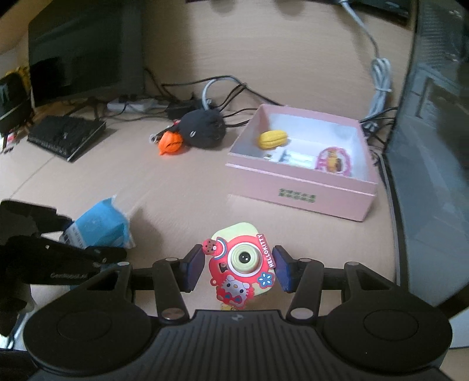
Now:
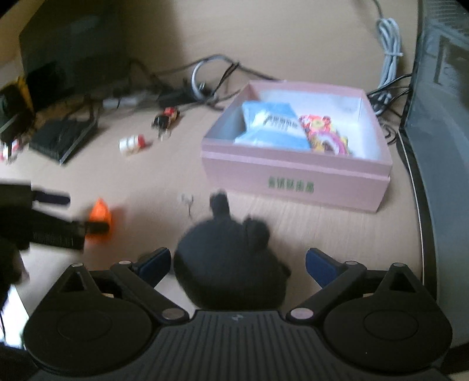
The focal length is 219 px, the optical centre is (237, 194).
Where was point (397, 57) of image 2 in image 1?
[386, 92]
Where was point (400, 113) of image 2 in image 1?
[383, 140]
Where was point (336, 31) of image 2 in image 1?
[336, 66]
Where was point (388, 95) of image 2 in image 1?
[375, 124]
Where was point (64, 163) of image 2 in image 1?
[71, 160]
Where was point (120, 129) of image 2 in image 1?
[129, 133]
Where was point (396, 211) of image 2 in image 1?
[377, 220]
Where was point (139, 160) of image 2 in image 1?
[154, 165]
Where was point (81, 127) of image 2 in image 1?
[90, 127]
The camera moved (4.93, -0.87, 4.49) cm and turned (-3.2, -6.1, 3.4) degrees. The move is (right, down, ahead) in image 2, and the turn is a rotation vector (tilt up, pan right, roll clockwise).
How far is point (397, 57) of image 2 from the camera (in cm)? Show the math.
In image 1: (386, 92)
Lens distortion: too large to triangulate
Depth by eye: about 22.6 cm
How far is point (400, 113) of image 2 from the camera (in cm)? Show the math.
In image 1: (383, 140)
Lens distortion: too large to triangulate
Depth by eye: about 29.7 cm
